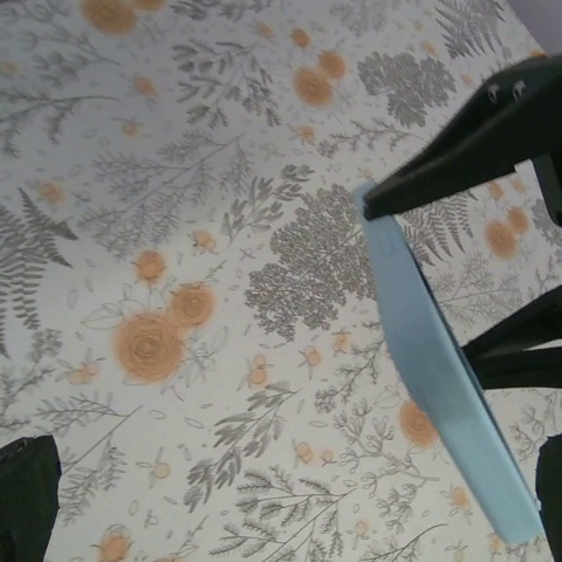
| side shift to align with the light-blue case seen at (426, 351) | 3.1 cm right |
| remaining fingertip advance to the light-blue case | 3.1 cm |
